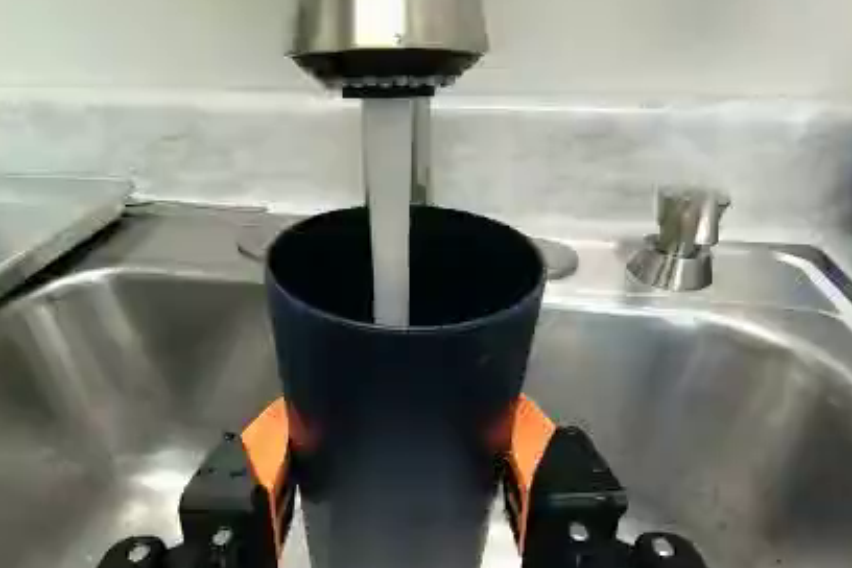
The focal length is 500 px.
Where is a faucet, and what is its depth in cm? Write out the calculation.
Position in the image: (675, 257)
Edges: (665, 290), (689, 186)
Span in the image = sqrt((689 - 665)^2 + (290 - 186)^2) = 107 px
Physical span ≈ 6.7 cm
Distance from the camera = focal length * physical span / span in the image = 500 * 6.7 / 107 = 31.3 cm
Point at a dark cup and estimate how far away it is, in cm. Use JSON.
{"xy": [397, 410], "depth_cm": 11.2}
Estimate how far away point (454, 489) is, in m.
0.133
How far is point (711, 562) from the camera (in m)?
0.354
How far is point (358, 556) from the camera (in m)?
0.146
